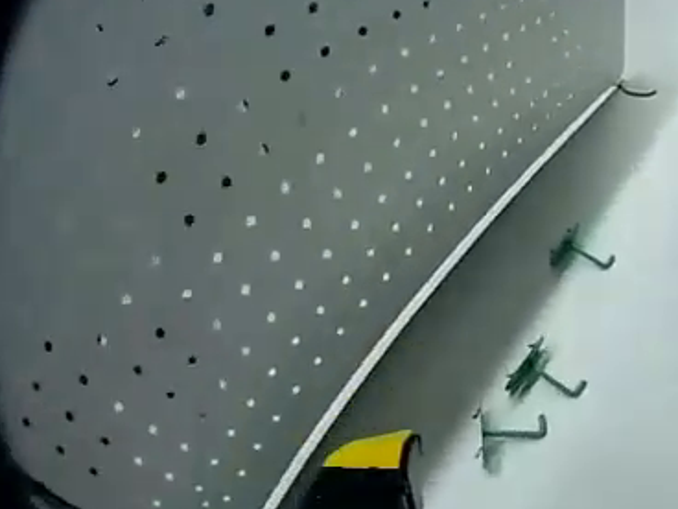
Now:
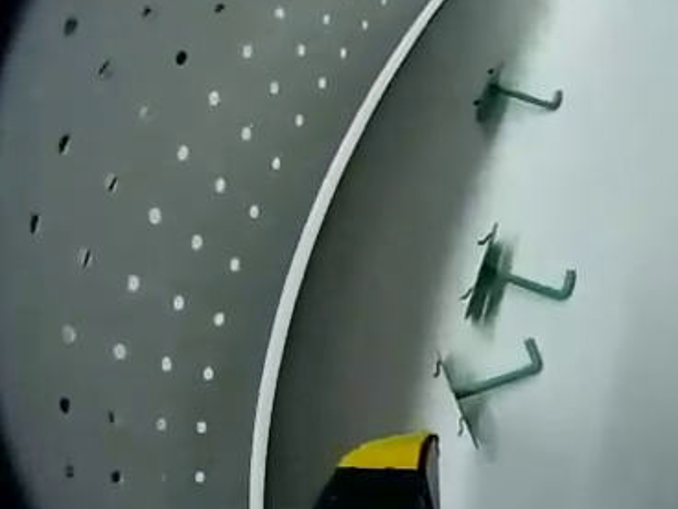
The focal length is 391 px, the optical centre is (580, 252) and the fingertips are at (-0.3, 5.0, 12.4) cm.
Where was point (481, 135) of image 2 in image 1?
[551, 277]
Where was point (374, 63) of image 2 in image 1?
[472, 218]
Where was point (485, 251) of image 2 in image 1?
[530, 352]
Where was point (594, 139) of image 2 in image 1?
[637, 291]
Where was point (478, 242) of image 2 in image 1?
[528, 345]
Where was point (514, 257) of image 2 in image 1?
[550, 361]
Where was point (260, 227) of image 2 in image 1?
[361, 312]
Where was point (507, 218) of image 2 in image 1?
[553, 337]
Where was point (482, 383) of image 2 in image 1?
[502, 431]
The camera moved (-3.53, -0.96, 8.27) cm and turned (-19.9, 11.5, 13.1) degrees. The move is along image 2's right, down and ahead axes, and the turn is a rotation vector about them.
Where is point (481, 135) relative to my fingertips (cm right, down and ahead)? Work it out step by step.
In image 1: (551, 277)
Lens distortion: too large to triangulate
Depth ~ 20.6 cm
Right of the camera ~ -5.5 cm
Down from the camera ~ -6.5 cm
Offset = (right, down, depth) - fingertips = (-5.5, -6.5, 20.6) - (-0.3, 5.0, 12.4) = (-5.2, -11.5, 8.2) cm
Is that point where the fingertips would close? no
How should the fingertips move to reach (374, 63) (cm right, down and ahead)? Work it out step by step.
In image 1: (472, 218)
Lens distortion: too large to triangulate
Depth ~ 20.4 cm
Right of the camera ~ -13.2 cm
Down from the camera ~ -12.1 cm
Offset = (right, down, depth) - fingertips = (-13.2, -12.1, 20.4) - (-0.3, 5.0, 12.4) = (-12.9, -17.1, 8.0) cm
Is that point where the fingertips would close? no
